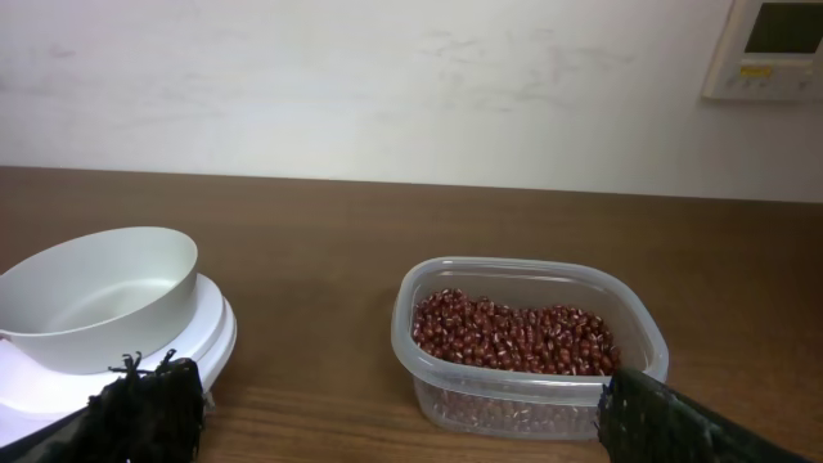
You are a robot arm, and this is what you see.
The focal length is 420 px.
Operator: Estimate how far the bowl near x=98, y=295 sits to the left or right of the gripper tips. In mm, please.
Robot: 239 millimetres left
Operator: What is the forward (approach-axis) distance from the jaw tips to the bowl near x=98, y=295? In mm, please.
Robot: 195 millimetres
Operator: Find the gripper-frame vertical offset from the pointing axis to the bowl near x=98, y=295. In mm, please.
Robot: 106 millimetres down
